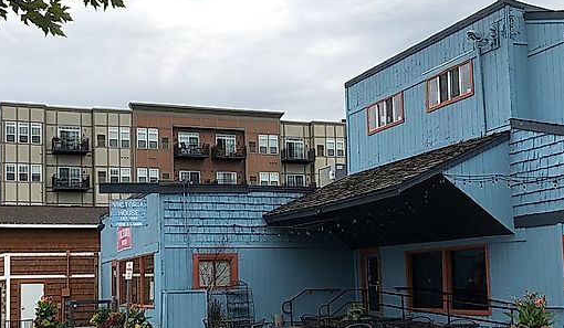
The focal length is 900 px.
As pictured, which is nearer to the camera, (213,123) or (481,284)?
(481,284)

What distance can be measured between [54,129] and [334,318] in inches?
2101

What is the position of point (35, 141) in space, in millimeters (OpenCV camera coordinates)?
(-19599, -1762, 70307)

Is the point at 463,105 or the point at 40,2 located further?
the point at 463,105

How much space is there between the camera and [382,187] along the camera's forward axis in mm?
19651

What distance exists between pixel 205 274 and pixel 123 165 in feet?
160

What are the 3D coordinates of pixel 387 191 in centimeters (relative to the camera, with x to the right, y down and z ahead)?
(220, 58, 1903)

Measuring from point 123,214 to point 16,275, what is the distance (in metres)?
9.95

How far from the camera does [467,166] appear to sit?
62.9 feet

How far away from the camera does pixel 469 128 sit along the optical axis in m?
21.6

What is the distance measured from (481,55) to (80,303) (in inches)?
700

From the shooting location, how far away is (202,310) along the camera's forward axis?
24235 millimetres

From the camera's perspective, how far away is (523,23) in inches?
820

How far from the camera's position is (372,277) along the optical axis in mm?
25421

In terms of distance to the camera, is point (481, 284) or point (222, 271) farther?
point (222, 271)

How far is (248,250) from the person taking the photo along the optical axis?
24898 mm

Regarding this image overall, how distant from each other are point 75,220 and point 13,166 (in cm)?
3378

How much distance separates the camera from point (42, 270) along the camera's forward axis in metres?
32.8

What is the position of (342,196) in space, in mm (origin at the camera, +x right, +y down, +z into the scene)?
(1456, 779, 21966)

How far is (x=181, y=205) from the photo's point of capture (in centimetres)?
2440

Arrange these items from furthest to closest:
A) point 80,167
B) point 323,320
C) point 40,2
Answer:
point 80,167 > point 323,320 > point 40,2

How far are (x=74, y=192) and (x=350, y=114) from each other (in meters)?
48.1

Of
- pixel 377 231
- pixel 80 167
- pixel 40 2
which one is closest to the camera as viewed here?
pixel 40 2
